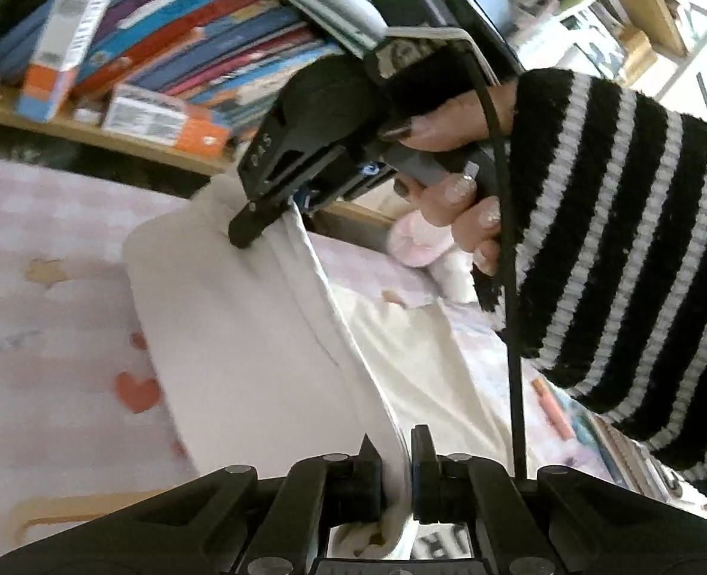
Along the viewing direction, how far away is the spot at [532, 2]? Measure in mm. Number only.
486

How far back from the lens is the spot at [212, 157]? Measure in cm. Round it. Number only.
50

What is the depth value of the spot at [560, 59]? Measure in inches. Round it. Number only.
22

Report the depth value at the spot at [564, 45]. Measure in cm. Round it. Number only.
53

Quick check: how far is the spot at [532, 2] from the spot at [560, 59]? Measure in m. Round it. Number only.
0.10

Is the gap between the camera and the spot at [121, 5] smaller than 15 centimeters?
No.

